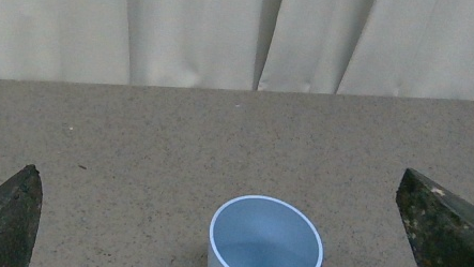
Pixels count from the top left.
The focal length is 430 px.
How far do I shift left or right to line up with the cup? Answer in inches. Count right as positive.
+2.4
Would the hand remain short of the cup following a 10 inches forward move along its axis? Write 1 for yes and 0 for no.
0
What vertical offset, in the gripper frame, lies between the cup and the gripper's approach axis? Answer in inches. Positive means up.
-8.2
